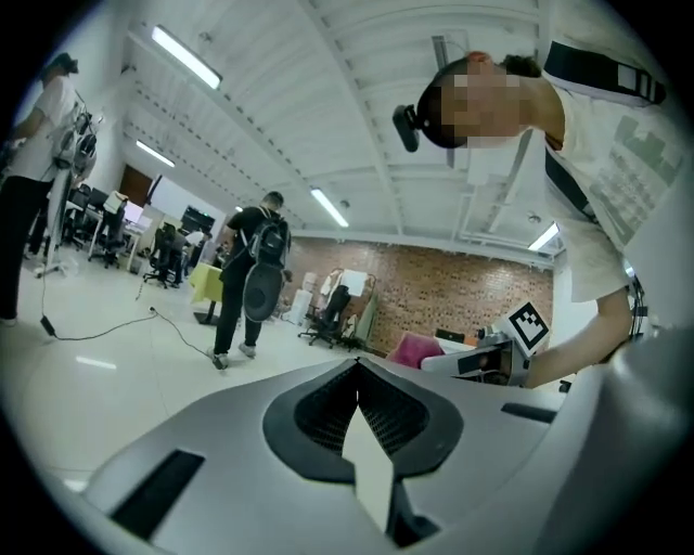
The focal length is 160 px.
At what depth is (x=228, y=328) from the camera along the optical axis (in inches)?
45.45

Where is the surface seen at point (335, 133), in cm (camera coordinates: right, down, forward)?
(-25.9, -200.0, 183.3)

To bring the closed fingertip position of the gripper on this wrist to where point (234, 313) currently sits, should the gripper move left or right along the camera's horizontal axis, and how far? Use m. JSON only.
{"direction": "left", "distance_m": 1.024}

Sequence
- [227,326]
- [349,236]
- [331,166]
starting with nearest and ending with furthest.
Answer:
[227,326] → [331,166] → [349,236]

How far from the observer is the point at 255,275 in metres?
1.173

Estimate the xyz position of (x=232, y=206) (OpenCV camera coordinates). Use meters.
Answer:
(-4.001, -2.336, 4.402)

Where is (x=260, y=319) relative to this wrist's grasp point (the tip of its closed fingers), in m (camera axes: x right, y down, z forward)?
(-0.766, 0.288, 1.089)

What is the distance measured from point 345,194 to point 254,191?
255.6 centimetres

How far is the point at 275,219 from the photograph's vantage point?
1262 millimetres

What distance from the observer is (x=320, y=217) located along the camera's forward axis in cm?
444.8

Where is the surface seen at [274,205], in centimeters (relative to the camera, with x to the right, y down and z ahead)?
(-75.6, -68.7, 139.4)

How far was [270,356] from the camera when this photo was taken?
5.566ft

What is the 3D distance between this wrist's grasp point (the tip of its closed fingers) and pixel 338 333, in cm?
321.4

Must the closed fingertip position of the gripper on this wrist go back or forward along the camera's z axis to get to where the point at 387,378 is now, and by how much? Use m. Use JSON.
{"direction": "back", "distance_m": 0.033}

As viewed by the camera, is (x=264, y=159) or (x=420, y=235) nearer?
(x=264, y=159)

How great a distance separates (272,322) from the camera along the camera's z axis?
3.291 meters

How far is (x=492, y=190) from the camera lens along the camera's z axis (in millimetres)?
1827

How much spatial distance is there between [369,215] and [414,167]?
5.630ft

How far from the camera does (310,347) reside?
251.1 cm

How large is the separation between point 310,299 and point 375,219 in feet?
8.431

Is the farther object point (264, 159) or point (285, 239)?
point (264, 159)

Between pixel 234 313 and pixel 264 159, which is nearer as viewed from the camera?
pixel 234 313

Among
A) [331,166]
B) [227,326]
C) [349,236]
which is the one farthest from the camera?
[349,236]

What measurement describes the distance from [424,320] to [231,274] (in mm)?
3151

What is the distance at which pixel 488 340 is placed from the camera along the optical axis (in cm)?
19.9

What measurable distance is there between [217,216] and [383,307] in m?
6.820

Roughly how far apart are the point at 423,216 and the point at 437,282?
1.385 m
